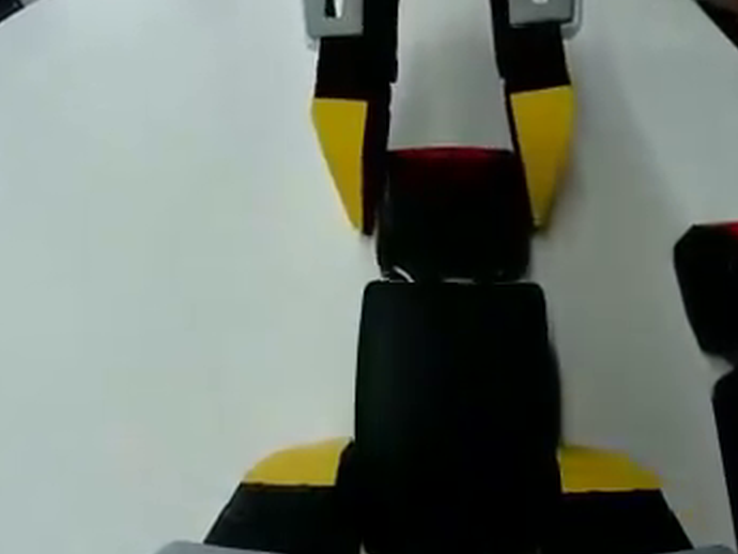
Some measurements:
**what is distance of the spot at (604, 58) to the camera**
20.9cm

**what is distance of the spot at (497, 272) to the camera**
14.4cm

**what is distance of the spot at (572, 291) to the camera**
14.7cm

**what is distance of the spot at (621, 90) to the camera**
19.4cm

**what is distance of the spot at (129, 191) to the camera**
20.4cm

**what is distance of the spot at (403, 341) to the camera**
11.7cm

